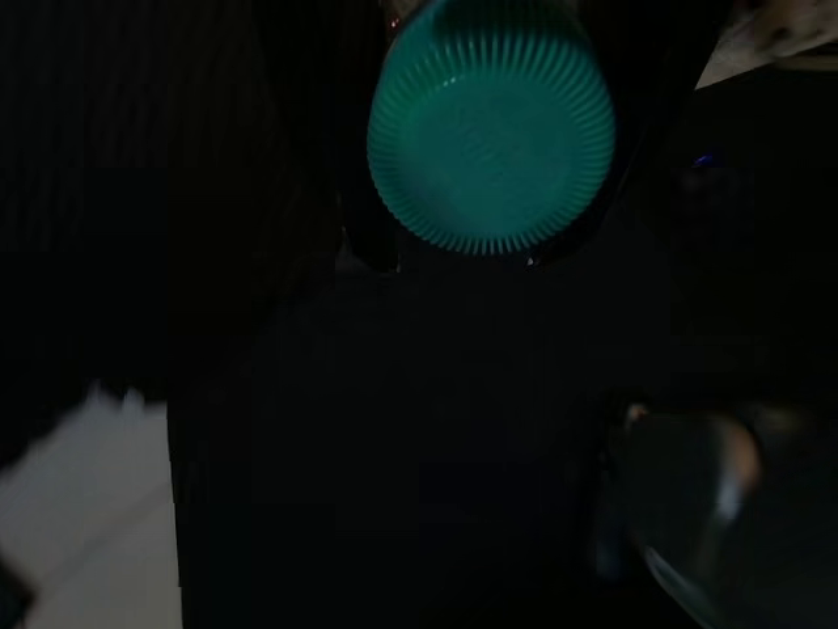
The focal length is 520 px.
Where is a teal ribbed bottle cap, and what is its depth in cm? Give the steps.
Position in the image: (490, 140)
Edge pixels: (369, 127), (613, 127)
Size in the image = 613 − 369 = 244 px
Real size ≈ 3.3 cm
Depth = focal length × real size / size in the image = 520 × 3.3 / 244 = 7.0 cm
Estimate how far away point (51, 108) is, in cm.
45.8
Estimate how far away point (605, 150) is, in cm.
7.1
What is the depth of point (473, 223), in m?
0.077
